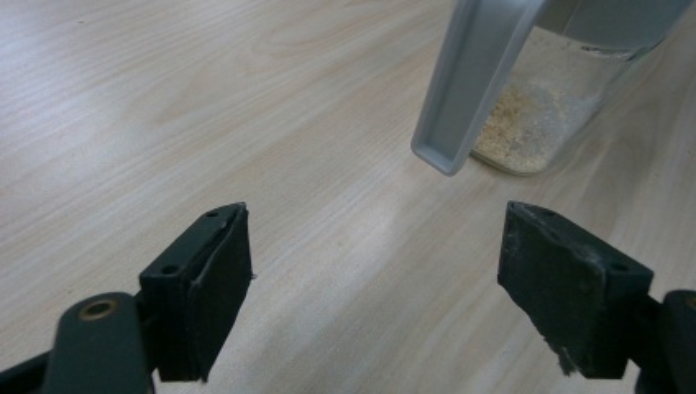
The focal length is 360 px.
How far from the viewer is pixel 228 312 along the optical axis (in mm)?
84

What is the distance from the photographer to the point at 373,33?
23.6 centimetres

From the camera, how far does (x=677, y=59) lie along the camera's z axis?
235 mm

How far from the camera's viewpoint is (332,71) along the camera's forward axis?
209 millimetres

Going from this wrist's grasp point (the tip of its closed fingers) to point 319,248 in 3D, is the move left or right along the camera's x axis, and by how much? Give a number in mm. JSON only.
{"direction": "left", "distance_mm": 21}

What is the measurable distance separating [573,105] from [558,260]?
0.091m

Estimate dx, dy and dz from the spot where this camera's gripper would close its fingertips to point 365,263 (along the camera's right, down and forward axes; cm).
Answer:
(-0.3, 1.9, 2.7)

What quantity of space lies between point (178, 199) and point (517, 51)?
0.139 metres

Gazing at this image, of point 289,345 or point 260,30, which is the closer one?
point 289,345

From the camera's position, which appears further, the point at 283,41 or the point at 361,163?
the point at 283,41

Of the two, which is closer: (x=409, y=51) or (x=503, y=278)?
(x=503, y=278)

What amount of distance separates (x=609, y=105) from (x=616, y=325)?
19.1 centimetres

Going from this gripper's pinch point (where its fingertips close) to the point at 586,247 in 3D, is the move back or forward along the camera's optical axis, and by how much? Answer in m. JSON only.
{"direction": "back", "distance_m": 0.045}

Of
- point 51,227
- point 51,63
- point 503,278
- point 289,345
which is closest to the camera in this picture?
point 503,278

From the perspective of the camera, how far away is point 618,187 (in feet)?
0.554

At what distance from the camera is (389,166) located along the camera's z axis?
170 mm

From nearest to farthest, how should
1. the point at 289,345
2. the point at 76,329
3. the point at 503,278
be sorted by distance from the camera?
the point at 76,329 → the point at 503,278 → the point at 289,345

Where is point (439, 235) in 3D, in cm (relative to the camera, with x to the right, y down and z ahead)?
(3.8, 1.6, 14.9)

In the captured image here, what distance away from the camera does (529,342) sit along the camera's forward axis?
12.6cm

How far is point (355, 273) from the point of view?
5.43 inches

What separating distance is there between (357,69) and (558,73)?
0.378 ft

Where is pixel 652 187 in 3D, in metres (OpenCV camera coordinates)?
(0.146, -0.004, 0.170)

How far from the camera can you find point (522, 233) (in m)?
0.084

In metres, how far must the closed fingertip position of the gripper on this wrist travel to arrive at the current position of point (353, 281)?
0.034

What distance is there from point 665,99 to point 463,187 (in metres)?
0.153

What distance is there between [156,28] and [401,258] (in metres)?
0.213

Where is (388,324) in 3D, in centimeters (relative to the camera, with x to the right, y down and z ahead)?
(1.4, 4.5, 12.7)
